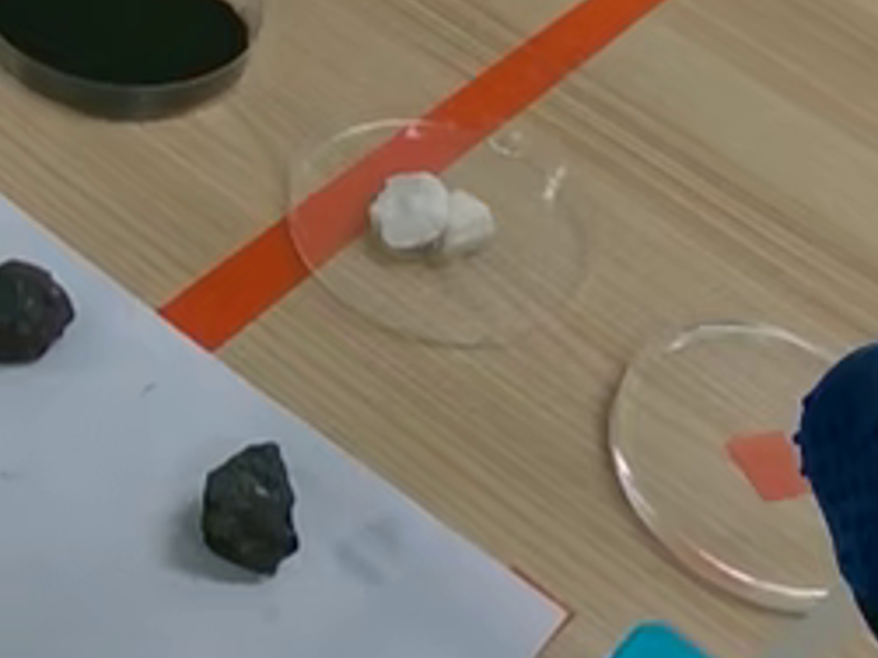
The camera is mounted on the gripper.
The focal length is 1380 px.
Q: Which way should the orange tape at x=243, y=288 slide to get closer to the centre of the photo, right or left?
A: right
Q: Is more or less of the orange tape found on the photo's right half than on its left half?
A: less
